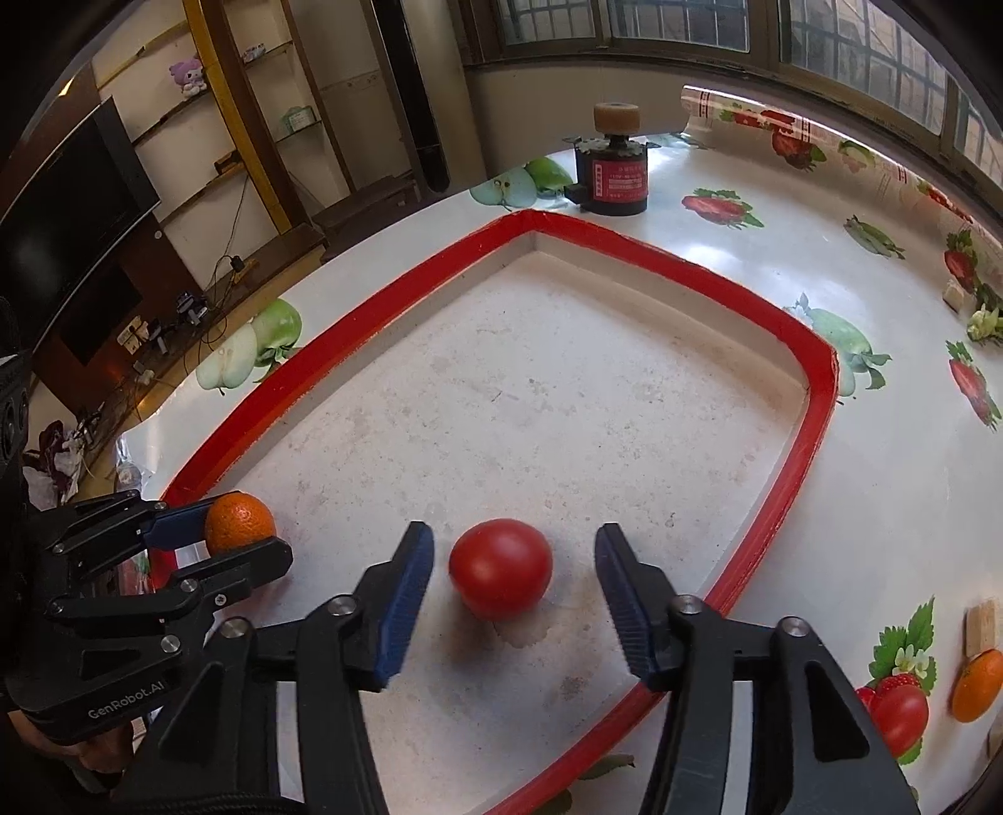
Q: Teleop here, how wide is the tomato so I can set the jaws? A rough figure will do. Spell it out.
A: Three centimetres.
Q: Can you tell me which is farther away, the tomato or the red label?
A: The red label.
